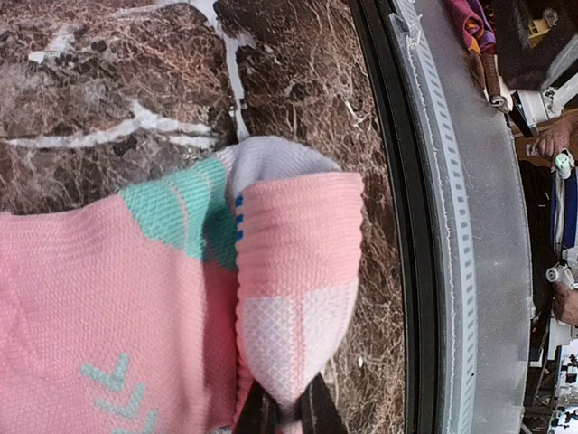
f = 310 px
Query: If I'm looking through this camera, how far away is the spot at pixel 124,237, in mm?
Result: 63 millimeters
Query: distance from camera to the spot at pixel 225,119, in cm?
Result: 11 centimeters
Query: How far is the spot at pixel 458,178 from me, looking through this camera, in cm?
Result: 24 centimeters
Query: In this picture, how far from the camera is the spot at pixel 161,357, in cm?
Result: 7 centimeters
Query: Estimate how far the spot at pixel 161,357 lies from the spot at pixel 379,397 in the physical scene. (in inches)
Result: 5 inches
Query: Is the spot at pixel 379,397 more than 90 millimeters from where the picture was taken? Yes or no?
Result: yes
